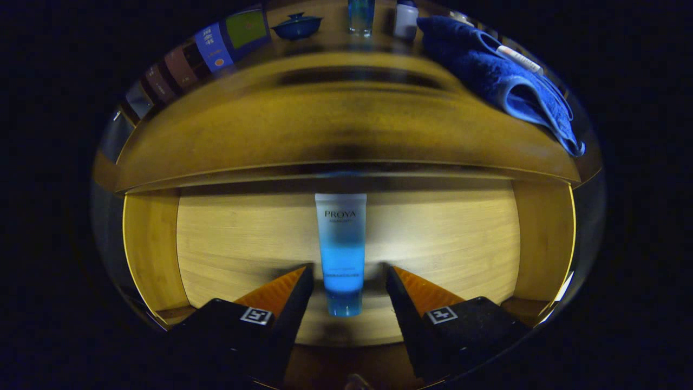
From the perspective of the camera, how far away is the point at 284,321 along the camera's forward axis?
0.07 meters

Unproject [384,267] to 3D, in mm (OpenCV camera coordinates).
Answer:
(34, 74, 160)

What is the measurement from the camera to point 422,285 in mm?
106

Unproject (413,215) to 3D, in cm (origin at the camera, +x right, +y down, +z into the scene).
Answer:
(6.5, 1.5, 17.2)

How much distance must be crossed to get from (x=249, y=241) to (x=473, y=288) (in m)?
0.27

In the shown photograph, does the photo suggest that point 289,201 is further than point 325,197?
Yes

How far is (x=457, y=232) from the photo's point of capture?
0.17m

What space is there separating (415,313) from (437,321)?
1.9 centimetres

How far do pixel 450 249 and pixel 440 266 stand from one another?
2.3 cm

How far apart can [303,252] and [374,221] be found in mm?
77

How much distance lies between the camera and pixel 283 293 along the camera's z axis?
9.8 cm

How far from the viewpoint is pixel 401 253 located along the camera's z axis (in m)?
0.16

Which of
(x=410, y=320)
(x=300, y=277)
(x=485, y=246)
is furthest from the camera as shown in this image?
(x=485, y=246)

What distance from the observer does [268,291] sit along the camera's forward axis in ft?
0.33

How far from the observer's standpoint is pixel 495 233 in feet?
0.56

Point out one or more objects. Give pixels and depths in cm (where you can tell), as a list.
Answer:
- opened drawer (162, 254)
- tube (341, 244): 13.1 cm

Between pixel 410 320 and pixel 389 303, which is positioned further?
pixel 389 303

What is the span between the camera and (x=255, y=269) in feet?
0.52
